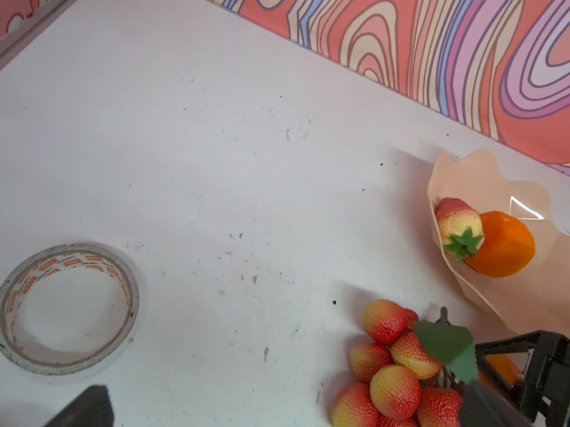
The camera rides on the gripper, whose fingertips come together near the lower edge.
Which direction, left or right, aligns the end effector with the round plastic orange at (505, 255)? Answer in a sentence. In the photo, the round plastic orange at (505, 255) is found to the right of the gripper.
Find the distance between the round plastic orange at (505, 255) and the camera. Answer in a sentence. Seen from the camera, the round plastic orange at (505, 255) lies at a depth of 16.1 inches.
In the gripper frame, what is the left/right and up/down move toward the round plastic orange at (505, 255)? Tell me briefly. Go 10.4 inches right and 5.7 inches down.
